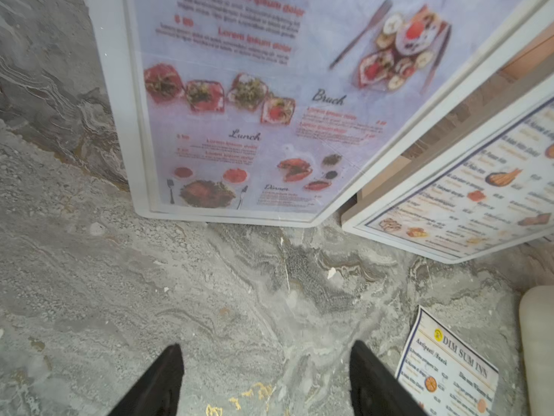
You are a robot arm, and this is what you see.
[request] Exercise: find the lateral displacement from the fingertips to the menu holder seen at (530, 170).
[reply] Right by 183 mm.
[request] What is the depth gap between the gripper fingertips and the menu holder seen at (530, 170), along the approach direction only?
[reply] Approx. 105 mm.
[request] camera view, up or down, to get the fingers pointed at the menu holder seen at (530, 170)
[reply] Up.
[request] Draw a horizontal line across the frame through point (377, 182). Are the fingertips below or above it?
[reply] Below.
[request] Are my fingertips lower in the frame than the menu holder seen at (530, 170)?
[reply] Yes.
